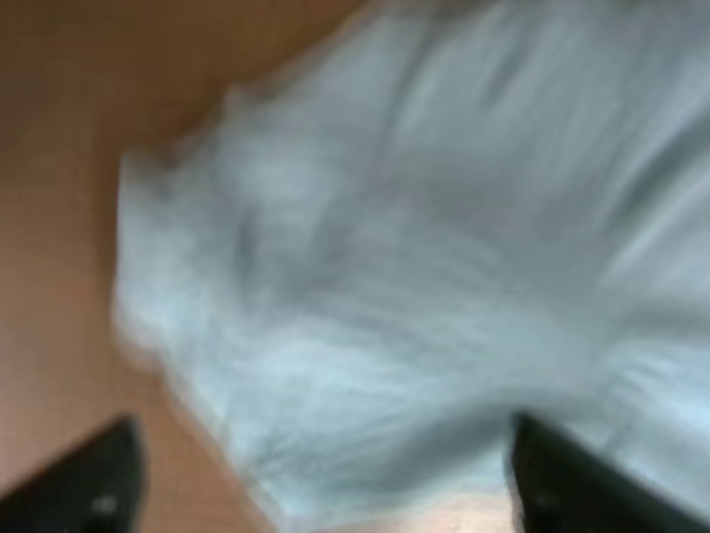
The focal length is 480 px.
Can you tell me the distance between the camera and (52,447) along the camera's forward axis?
0.513 ft

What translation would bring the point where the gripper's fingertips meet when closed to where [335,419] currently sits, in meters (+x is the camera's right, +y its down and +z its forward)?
(-0.002, 0.024, 0.087)

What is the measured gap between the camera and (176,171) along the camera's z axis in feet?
0.526

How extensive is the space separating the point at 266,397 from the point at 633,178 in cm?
17.6

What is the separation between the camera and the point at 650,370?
21.8 centimetres

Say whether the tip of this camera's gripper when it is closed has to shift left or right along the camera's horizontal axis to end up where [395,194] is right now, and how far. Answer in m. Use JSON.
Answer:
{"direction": "right", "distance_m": 0.021}

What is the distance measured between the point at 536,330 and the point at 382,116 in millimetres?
107

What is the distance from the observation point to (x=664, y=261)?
21.6 centimetres

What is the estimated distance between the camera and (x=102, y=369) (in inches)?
6.25

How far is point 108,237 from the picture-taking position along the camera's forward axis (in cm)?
15.6

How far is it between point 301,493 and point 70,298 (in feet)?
0.359

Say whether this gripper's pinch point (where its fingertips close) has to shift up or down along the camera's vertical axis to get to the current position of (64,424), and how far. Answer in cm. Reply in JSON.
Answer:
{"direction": "down", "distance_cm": 2.0}

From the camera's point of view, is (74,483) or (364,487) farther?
(364,487)

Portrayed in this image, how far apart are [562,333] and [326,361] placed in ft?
0.332

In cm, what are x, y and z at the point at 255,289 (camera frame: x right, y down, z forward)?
(-3.6, 0.8, 17.1)

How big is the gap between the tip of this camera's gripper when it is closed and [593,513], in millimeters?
48

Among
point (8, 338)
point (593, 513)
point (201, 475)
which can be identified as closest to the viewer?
point (593, 513)

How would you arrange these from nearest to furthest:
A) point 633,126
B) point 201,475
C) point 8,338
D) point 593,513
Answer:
1. point 593,513
2. point 8,338
3. point 201,475
4. point 633,126

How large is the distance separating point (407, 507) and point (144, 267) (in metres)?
0.138

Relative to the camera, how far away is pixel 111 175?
0.155 meters

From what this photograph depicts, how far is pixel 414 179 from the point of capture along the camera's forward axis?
18.3 centimetres

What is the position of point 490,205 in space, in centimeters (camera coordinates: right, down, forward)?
(5.3, -2.4, 19.2)

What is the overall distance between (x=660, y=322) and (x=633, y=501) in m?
0.185

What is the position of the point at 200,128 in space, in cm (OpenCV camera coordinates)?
(-5.3, -4.7, 16.2)

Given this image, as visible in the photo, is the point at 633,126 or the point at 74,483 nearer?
the point at 74,483

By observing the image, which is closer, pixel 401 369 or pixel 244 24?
pixel 244 24

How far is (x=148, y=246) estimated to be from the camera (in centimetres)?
16.0
